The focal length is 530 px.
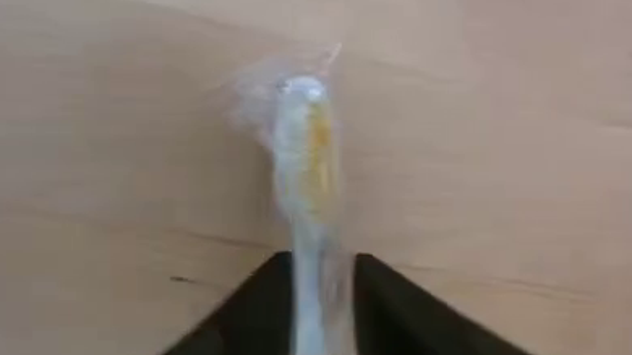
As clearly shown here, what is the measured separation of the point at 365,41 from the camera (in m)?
0.12

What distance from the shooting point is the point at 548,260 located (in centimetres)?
14.3

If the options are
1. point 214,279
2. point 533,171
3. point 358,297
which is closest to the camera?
point 358,297

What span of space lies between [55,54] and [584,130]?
126mm

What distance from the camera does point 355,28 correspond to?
0.385 ft

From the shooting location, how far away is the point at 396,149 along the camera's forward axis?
0.409 feet

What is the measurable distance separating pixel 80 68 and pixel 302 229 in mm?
57

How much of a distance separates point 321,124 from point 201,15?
34mm

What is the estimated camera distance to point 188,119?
0.11 metres

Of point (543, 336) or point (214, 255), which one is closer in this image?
point (214, 255)

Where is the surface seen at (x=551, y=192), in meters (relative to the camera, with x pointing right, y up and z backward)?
(0.060, -0.004, -0.140)

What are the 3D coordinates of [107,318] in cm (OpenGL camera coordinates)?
(-4.6, -3.1, -11.1)

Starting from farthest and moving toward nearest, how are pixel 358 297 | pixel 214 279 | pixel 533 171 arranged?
1. pixel 533 171
2. pixel 214 279
3. pixel 358 297

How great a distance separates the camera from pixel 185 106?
109 millimetres

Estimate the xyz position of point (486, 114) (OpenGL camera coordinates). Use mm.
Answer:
(41, 15, -130)

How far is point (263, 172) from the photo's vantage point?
0.12 m

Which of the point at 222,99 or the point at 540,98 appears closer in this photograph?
the point at 222,99

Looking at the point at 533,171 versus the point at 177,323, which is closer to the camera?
the point at 177,323

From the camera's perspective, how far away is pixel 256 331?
6.9cm

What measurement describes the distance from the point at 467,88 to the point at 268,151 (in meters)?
0.05

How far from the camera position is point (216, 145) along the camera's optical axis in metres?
0.11

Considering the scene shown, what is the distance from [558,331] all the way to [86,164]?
0.423 ft

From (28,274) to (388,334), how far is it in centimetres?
7.5
